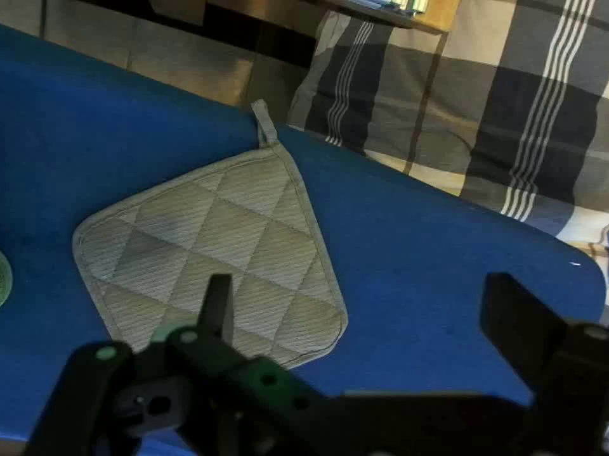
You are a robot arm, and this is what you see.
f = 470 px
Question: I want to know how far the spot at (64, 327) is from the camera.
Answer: The depth is 39.2 cm.

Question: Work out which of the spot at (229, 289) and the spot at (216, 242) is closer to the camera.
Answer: the spot at (229, 289)

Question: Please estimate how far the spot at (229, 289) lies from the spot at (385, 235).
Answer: It comes to 32.0 cm.

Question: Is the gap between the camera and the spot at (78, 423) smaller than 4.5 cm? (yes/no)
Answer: No

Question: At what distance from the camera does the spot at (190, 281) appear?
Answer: About 40.7 cm.

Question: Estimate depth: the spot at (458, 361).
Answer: The spot at (458, 361) sits about 50.4 cm away.

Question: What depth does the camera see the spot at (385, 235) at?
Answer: It's roughly 44.9 cm from the lens.

